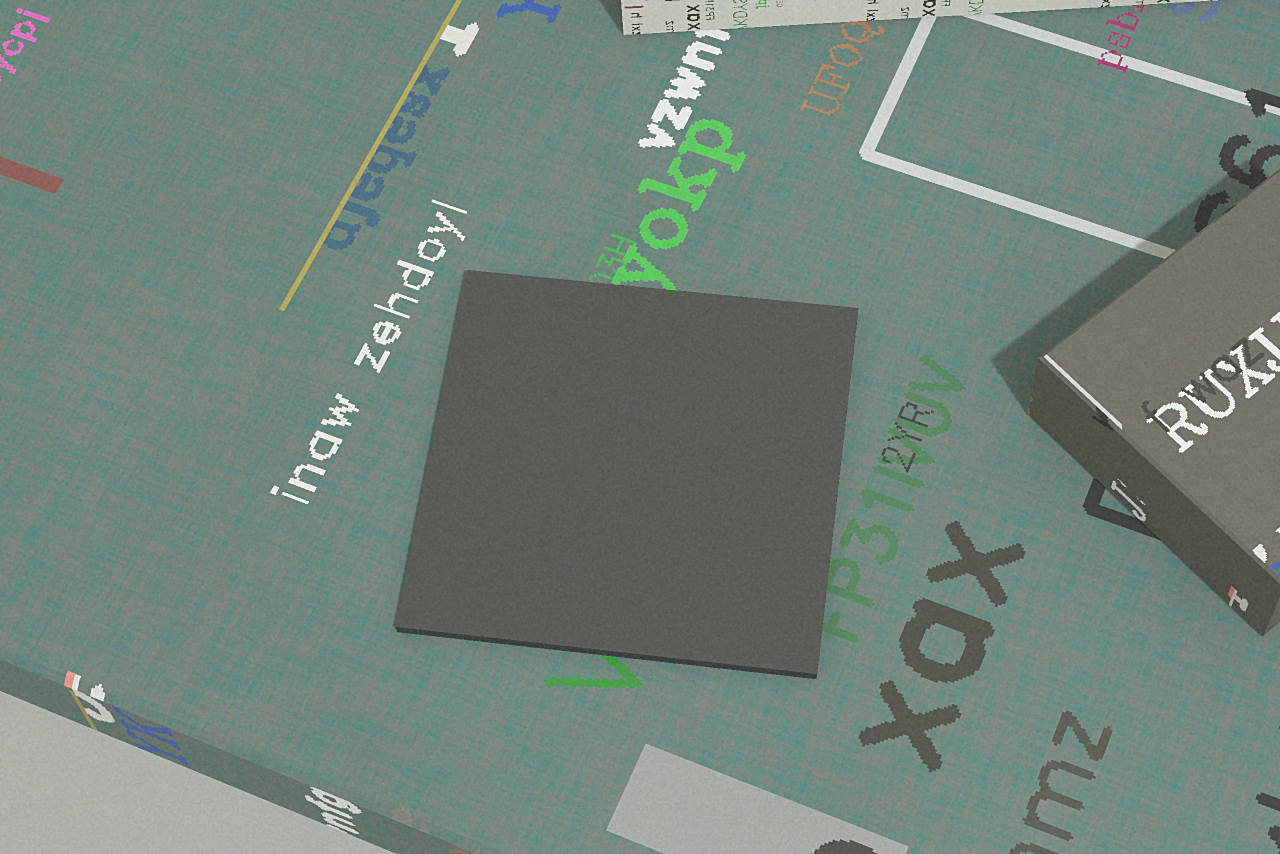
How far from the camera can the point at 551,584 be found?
0.576 metres

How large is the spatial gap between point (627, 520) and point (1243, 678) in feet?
0.467

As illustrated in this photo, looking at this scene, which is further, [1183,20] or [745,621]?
[1183,20]

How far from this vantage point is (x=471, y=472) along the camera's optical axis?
59.1 centimetres

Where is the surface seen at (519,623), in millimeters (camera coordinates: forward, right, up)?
(572, -27, -44)

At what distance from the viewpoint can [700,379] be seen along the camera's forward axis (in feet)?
1.970

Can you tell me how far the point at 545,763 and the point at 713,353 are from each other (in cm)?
10.9

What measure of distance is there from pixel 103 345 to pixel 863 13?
208 mm

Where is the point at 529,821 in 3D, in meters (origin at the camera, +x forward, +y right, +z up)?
(0.553, -0.024, -0.086)

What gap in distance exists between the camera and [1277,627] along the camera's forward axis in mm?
568

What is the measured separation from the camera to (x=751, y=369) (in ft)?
1.972

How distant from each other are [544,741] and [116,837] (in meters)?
1.032

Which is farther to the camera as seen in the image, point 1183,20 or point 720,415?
point 1183,20

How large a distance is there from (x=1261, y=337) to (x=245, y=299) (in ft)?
0.791

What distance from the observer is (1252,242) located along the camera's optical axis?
584 millimetres

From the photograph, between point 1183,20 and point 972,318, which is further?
point 1183,20

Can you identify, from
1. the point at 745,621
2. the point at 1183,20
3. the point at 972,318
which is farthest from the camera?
the point at 1183,20

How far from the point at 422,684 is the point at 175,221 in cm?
14.2

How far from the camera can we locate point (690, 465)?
0.590m

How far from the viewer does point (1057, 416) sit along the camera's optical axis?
58.3 centimetres

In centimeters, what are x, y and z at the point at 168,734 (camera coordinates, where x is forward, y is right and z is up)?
(57.4, -10.6, -6.9)

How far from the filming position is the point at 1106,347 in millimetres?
572

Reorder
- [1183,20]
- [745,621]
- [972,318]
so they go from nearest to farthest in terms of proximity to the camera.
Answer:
1. [745,621]
2. [972,318]
3. [1183,20]
